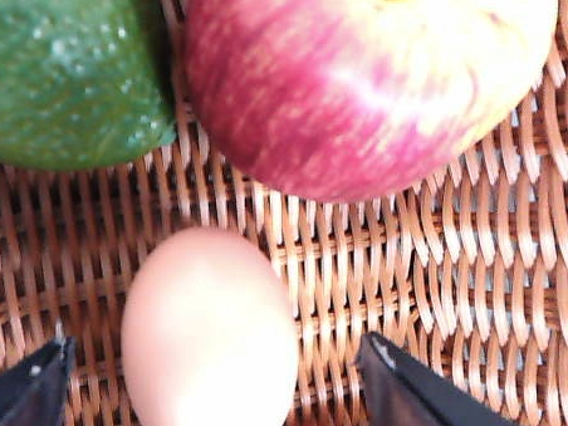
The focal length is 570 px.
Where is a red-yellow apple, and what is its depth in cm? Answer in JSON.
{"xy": [361, 44], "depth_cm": 9.0}
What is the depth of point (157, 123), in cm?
12.5
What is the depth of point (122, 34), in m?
0.108
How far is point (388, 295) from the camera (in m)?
0.173
